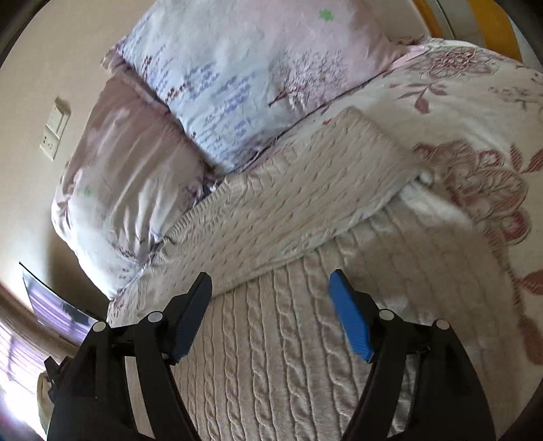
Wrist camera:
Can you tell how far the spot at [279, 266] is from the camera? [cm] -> 16.0 centimeters
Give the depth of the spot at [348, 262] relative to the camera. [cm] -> 12.4 centimeters
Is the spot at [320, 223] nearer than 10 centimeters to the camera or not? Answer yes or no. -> no
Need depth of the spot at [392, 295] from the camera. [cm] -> 9.4 centimeters
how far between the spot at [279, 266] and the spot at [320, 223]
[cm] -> 4.6 centimeters
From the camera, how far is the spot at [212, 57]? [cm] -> 23.2 centimeters
